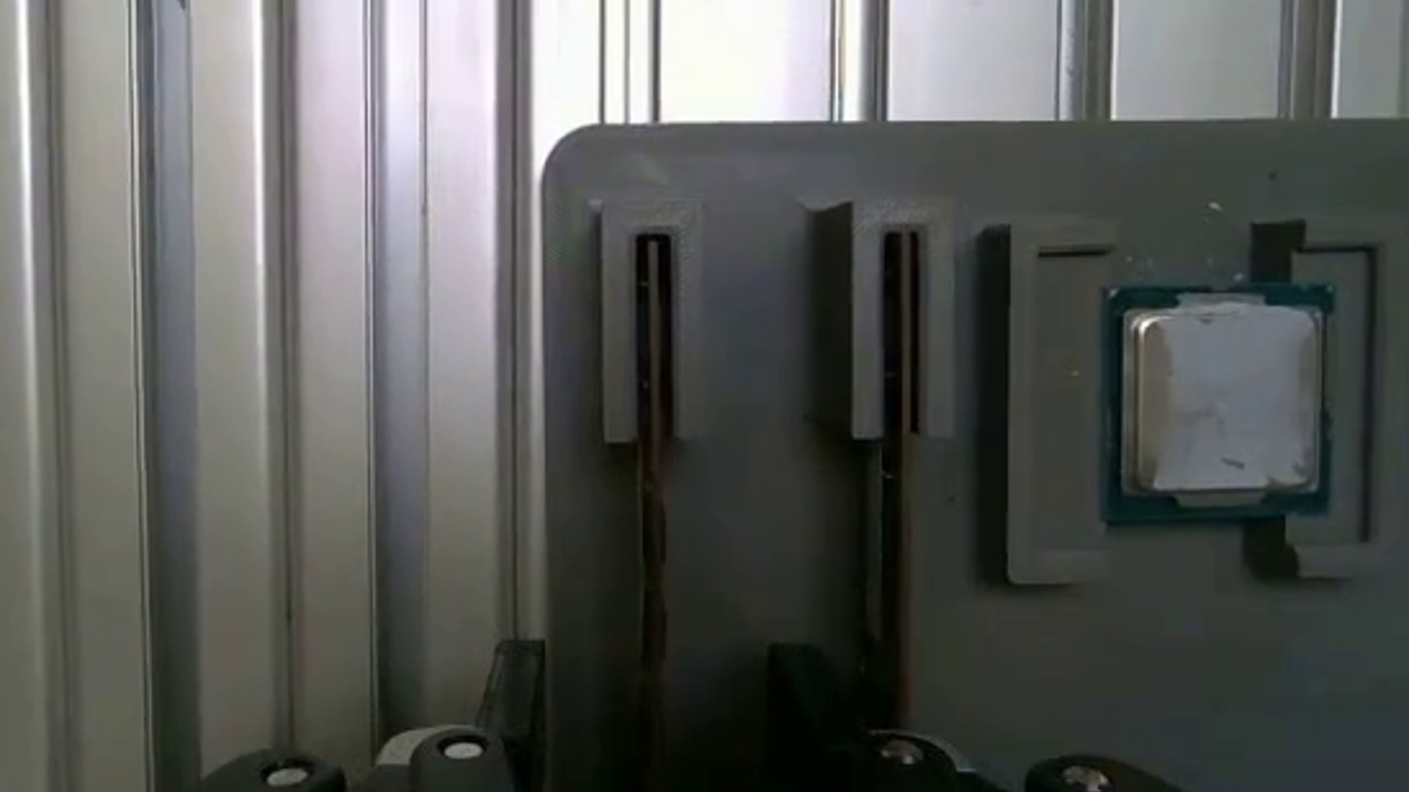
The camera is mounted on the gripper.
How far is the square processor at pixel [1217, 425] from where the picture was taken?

6.2 in

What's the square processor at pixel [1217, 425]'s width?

1.3 in

